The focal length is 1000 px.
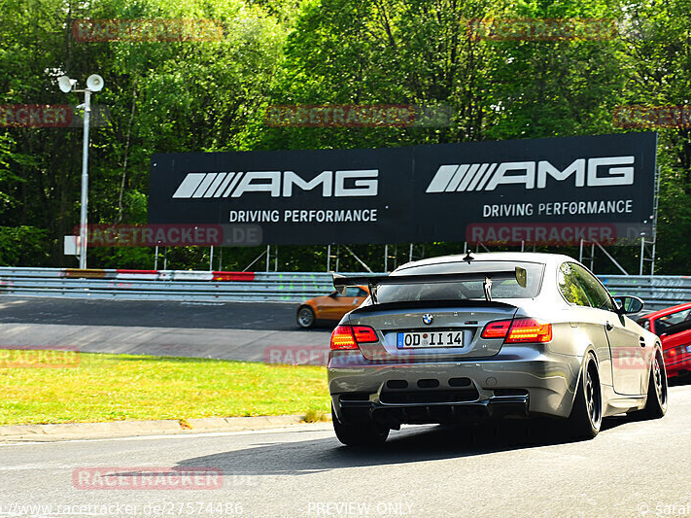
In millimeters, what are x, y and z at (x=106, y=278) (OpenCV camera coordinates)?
(-8297, 675, 34848)

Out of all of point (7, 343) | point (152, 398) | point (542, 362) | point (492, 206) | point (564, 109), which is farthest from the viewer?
point (564, 109)

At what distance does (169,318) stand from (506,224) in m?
10.9

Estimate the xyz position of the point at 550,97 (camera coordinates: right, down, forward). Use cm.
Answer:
(852, -670, 4144)

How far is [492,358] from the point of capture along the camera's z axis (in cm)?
736

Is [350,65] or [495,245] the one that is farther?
[350,65]

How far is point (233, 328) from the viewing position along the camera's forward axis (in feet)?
84.6

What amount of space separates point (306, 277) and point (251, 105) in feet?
70.0

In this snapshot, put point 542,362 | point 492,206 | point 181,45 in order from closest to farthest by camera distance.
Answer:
1. point 542,362
2. point 492,206
3. point 181,45

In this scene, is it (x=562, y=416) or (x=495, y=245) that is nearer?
(x=562, y=416)

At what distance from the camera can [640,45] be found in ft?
146

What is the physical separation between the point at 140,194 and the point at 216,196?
1249 cm

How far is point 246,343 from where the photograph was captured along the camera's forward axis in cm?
2243

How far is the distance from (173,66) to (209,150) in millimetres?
4431

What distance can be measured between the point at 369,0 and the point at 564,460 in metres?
41.2

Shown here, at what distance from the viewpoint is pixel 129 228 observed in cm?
4797

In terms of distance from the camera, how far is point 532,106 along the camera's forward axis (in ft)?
138

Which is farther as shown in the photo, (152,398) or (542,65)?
(542,65)

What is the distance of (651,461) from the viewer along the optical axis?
6.79 metres

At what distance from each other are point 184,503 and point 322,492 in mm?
818

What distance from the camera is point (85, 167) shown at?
1493 inches

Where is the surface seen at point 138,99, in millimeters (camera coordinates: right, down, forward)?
(-10223, -7873, 49566)

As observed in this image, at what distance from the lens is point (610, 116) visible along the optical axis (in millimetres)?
40654
